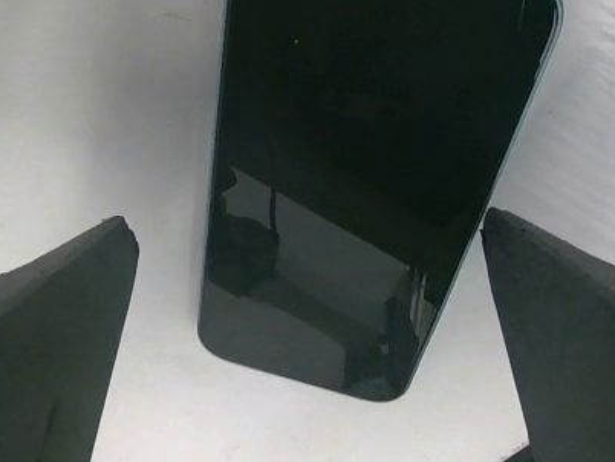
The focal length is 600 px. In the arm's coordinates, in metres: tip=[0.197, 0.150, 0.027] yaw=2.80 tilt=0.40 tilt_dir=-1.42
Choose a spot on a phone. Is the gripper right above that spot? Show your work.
Phone: at (375, 146)
Spot straight below the gripper: (318, 200)
Offset right in the image ≈ 0.014 m
Offset up in the image ≈ 0.018 m
Image right, in the arm's axes = (cos(yaw), sin(yaw)) = (cos(2.80), sin(2.80)) = (-0.942, 0.335)
Image up, in the arm's axes = (-sin(yaw), cos(yaw)) = (-0.335, -0.942)
Move = offset right × image right + offset up × image up = 0.014 × (-0.942, 0.335) + 0.018 × (-0.335, -0.942) = (-0.019, -0.012) m
New position = tip + move = (0.197, 0.150) + (-0.019, -0.012) = (0.178, 0.138) m
Length of the move = √((-0.019)² + (-0.012)²) = 0.022 m
Lined up (within 0.02 m)? 0.022 ≥ 0.02, so no
